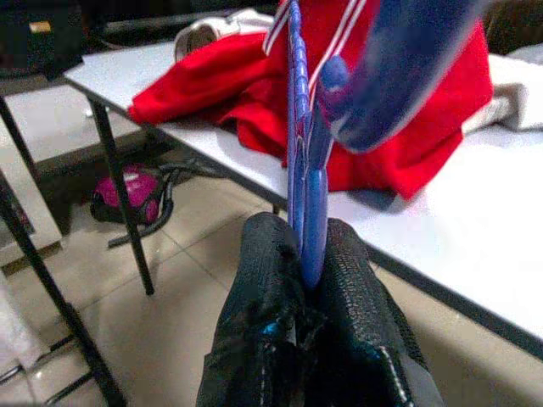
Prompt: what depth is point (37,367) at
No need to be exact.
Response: 87 cm.

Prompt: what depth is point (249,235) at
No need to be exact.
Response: 7 cm.

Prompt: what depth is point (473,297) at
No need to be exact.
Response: 21 cm.

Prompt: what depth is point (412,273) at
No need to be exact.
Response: 23 cm.

